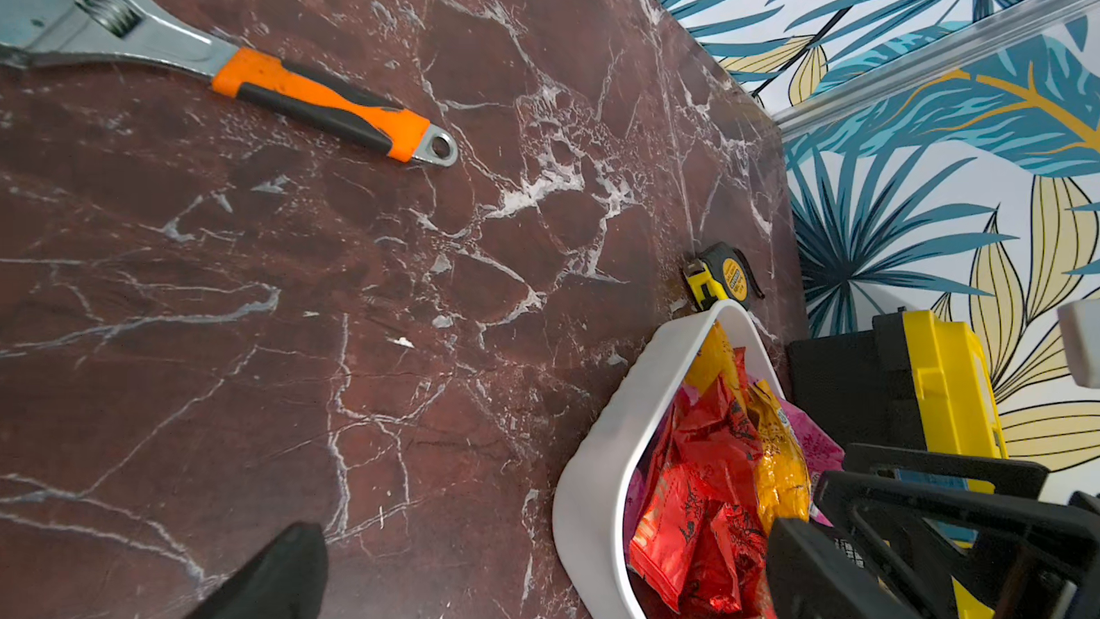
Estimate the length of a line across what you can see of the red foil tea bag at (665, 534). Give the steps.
True span ≈ 6.8 cm
Edges: (651, 585), (687, 464)
Apparent span = √((687 - 651)² + (585 - 464)²) = 126 px
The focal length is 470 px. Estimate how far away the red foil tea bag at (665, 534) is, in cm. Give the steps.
Distance = focal length · true span / apparent span = 470 · 6.8 / 126 = 25.4 cm
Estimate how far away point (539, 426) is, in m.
0.30
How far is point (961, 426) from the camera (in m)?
0.46
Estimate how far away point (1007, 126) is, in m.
0.61
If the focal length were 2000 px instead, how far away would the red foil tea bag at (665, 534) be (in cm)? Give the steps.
Distance = focal length · true span / apparent span = 2000 · 6.8 / 126 = 107.9 cm
